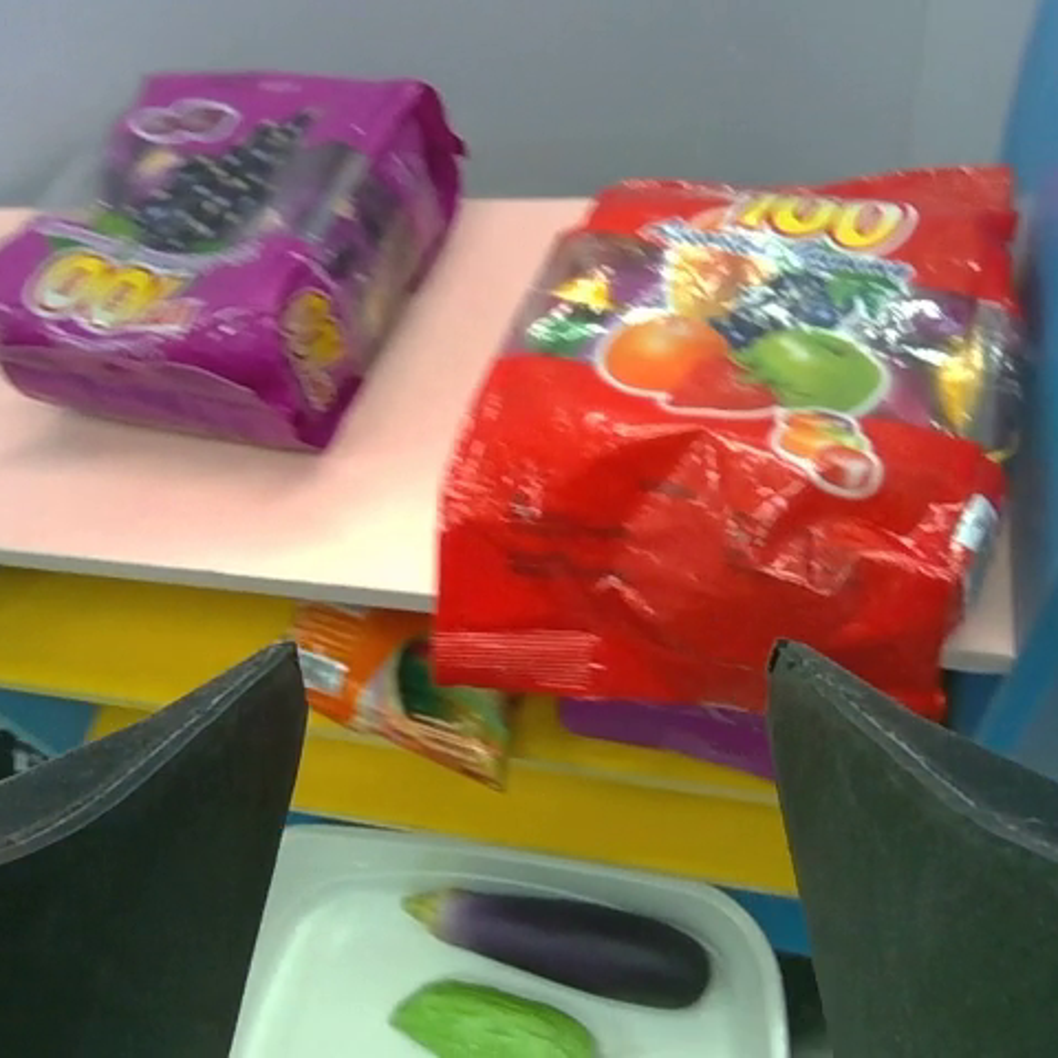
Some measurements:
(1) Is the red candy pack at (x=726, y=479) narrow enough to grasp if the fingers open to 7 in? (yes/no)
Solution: yes
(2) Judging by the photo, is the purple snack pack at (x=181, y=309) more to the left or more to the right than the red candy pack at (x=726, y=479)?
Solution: left
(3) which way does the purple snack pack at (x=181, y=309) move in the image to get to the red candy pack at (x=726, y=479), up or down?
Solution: down
